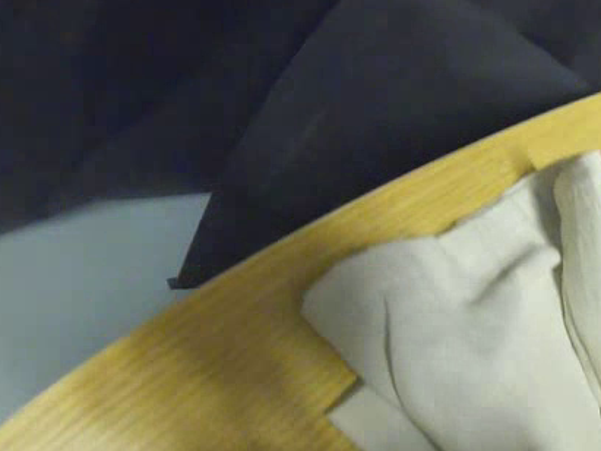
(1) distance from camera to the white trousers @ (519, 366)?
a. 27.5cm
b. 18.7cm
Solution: b
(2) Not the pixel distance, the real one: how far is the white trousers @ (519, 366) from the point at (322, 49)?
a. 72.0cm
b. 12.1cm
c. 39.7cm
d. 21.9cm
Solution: c
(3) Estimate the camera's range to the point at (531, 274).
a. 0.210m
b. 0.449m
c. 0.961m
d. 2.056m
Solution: a
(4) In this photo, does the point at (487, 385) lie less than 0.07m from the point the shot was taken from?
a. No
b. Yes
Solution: a
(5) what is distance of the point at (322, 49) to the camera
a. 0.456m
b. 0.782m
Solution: a
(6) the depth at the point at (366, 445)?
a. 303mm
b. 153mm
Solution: b
